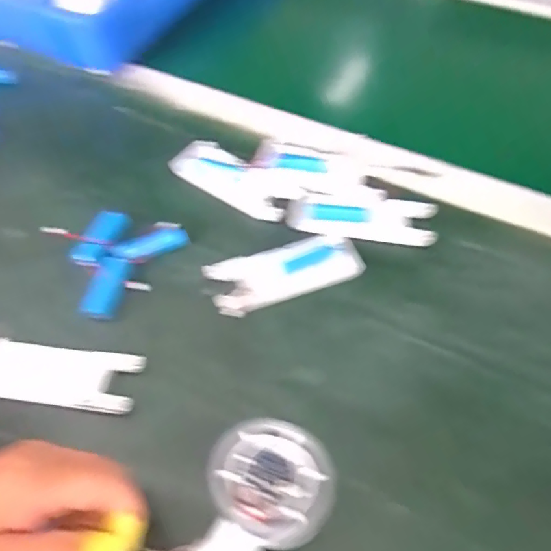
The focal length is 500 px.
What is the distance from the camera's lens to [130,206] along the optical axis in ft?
1.427

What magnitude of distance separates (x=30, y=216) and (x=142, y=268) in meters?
0.121

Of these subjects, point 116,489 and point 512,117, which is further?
point 512,117

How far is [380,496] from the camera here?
11.92 inches

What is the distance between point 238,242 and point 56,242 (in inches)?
5.59

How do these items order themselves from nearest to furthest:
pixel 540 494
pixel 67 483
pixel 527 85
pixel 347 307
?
pixel 67 483 < pixel 540 494 < pixel 347 307 < pixel 527 85

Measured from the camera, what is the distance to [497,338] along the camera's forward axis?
35.8 centimetres

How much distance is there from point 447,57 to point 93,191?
1.038m

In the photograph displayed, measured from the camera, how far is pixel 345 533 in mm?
289

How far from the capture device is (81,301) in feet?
1.214

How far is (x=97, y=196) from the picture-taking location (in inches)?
17.37

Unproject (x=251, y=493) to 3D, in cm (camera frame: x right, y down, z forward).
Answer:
(-1.2, 11.4, 25.9)

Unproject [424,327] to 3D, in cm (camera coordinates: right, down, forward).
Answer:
(10.9, 3.8, 36.3)

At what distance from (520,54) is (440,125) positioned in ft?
0.753

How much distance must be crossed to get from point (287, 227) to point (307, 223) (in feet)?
0.056

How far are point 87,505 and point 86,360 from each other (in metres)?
0.109

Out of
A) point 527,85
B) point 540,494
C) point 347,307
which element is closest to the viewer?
point 540,494

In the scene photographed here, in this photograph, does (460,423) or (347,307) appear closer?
(460,423)

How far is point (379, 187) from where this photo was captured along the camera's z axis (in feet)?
1.404

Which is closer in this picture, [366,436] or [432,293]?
[366,436]

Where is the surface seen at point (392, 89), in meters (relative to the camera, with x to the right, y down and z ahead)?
(0.292, -0.464, 1.235)

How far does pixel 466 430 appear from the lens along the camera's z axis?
32.3 cm

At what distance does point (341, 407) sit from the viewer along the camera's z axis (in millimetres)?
331
